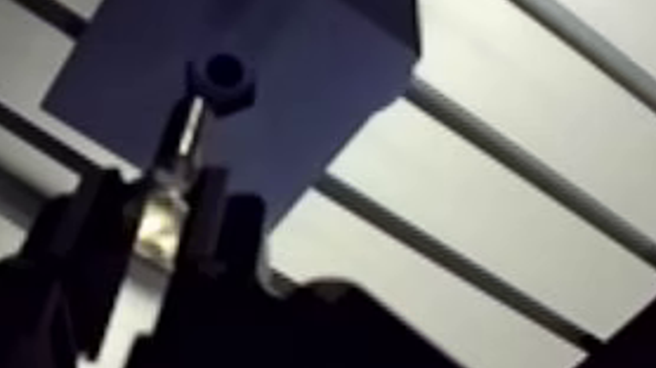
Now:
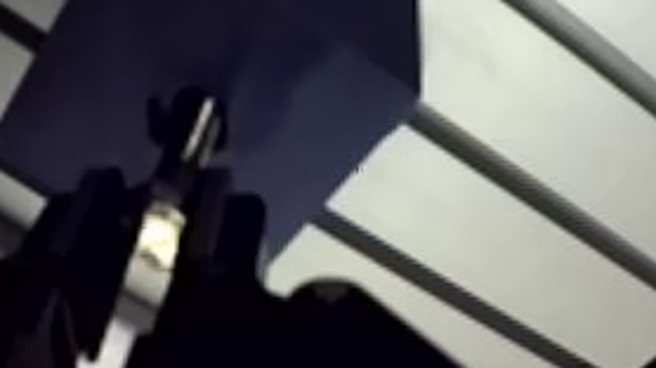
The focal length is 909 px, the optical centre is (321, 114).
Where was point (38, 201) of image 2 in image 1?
[72, 178]
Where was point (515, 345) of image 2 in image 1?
[503, 306]
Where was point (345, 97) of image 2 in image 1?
[356, 60]
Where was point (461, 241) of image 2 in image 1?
[453, 206]
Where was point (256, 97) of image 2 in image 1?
[279, 60]
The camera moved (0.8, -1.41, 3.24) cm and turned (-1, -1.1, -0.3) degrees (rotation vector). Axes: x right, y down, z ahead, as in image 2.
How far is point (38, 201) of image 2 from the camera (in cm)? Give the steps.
In image 1: (72, 178)
Lens distortion: too large to triangulate
Depth by eye ≈ 30.9 cm
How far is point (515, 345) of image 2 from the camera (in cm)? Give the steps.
In image 1: (503, 306)
Lens distortion: too large to triangulate
Depth by eye ≈ 32.3 cm
